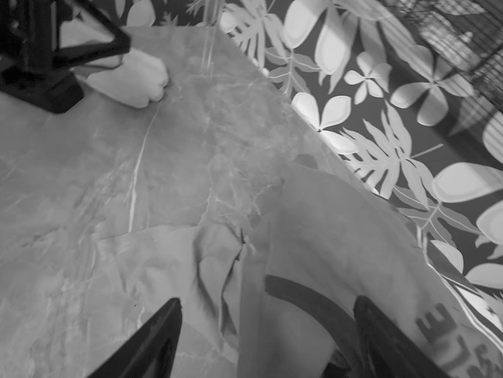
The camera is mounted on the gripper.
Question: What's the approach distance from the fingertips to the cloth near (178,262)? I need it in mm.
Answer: 138

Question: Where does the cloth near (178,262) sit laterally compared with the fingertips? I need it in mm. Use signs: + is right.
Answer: -109

